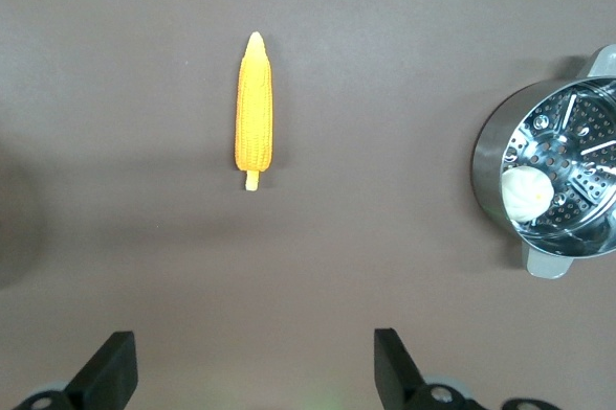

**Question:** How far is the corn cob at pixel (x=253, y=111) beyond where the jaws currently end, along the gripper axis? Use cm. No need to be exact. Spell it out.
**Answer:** Thirty-seven centimetres.

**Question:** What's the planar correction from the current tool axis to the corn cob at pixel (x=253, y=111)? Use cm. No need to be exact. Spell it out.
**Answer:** Left two centimetres; up twelve centimetres.

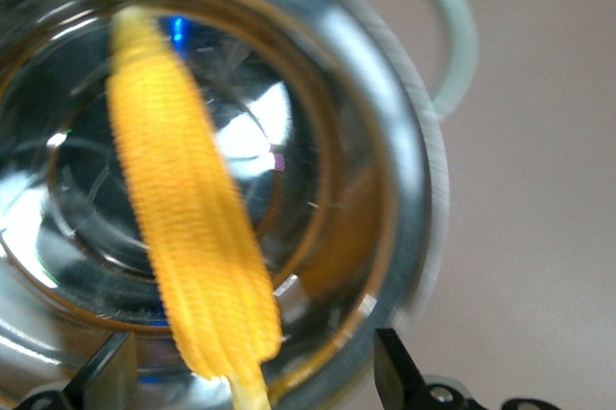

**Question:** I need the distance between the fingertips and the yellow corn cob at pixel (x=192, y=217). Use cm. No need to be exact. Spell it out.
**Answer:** Six centimetres.

